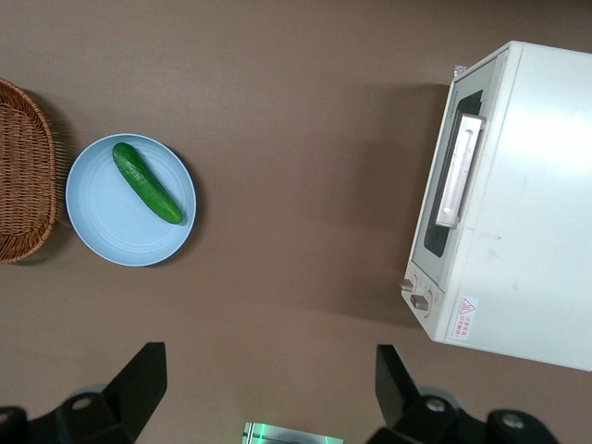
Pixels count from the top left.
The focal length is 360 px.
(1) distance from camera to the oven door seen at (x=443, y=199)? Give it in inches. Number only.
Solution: 16.9
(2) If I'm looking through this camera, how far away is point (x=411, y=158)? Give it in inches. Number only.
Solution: 23.9
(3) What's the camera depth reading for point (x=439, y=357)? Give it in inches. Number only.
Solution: 26.0
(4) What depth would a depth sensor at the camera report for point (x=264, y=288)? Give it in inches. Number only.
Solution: 25.6
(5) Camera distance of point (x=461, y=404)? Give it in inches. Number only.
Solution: 26.5
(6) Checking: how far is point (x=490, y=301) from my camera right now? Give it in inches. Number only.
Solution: 16.7
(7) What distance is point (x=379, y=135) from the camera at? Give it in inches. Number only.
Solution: 23.7
